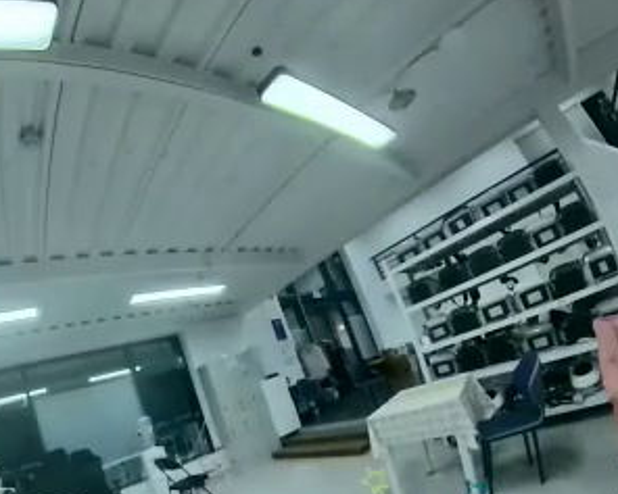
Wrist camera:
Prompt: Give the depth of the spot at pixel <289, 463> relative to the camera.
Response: 148.3 in.

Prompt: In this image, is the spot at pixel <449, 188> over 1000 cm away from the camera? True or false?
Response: False.

